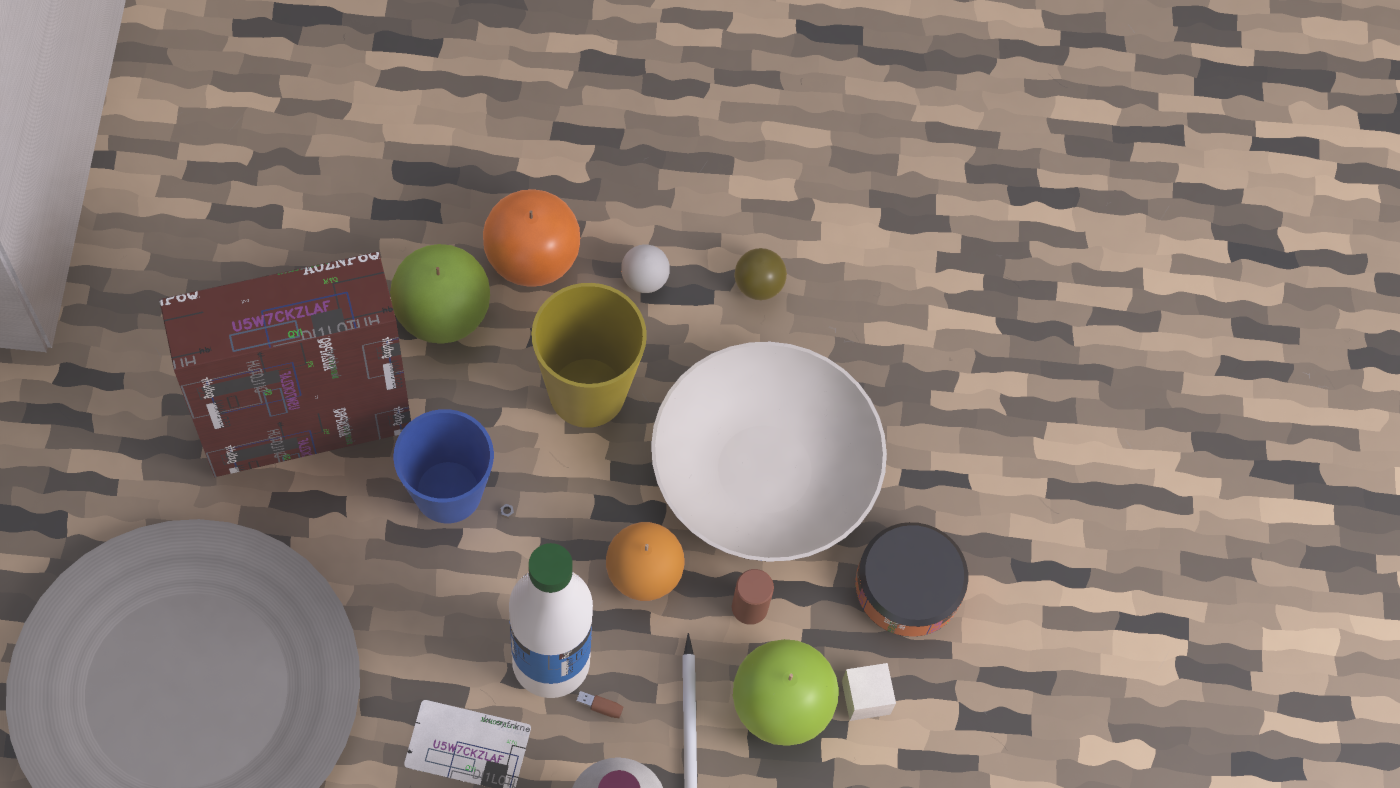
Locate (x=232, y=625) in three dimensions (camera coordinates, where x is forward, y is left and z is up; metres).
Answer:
(1.798, 0.359, -0.178)

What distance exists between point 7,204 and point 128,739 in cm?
40.8

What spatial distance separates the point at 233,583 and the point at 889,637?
510 millimetres

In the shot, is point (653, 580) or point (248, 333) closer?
point (248, 333)

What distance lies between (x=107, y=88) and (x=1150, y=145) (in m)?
0.888

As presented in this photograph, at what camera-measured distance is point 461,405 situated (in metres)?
1.883

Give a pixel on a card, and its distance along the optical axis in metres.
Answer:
[467,745], 1.775 metres

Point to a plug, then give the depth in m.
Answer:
[600, 705], 1.782 m

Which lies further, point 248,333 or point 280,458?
point 280,458

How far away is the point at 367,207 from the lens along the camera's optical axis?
6.389 feet

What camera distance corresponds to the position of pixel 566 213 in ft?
6.191

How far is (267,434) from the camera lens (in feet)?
5.900

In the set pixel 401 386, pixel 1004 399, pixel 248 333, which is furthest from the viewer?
pixel 1004 399

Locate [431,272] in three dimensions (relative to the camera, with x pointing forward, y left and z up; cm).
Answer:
(184.7, 21.2, 9.6)

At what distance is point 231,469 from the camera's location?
72.51 inches

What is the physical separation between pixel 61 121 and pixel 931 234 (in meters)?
0.712

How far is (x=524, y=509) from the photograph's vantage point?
6.077 ft

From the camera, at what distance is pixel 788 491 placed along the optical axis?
1.866m

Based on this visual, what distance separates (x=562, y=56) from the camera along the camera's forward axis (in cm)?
201.4
